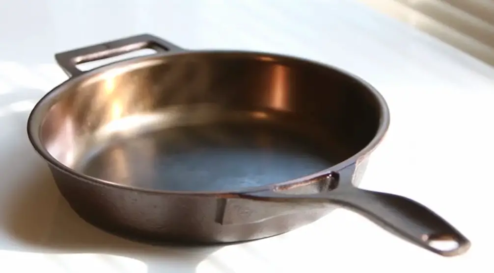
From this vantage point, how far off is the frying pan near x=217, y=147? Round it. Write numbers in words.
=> Eighty-five centimetres
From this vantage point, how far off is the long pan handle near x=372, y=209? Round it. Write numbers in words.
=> Sixty-four centimetres
